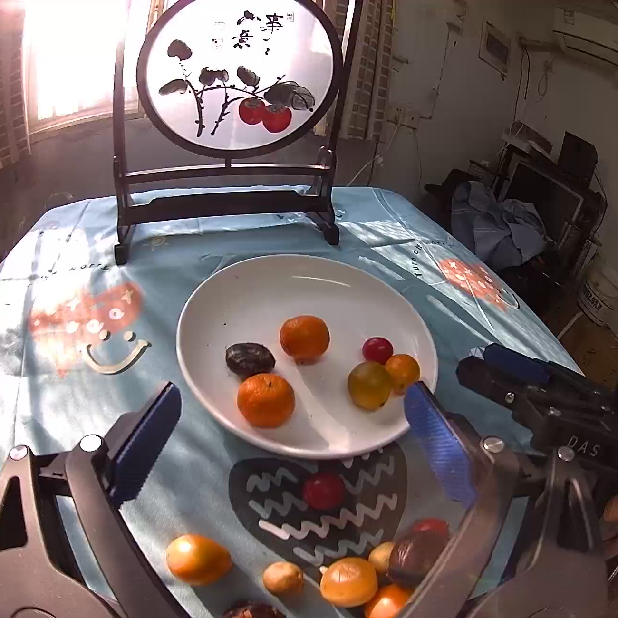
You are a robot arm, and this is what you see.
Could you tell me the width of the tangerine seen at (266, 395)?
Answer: Around 45mm.
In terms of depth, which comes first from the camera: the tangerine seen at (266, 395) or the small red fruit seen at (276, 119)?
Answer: The tangerine.
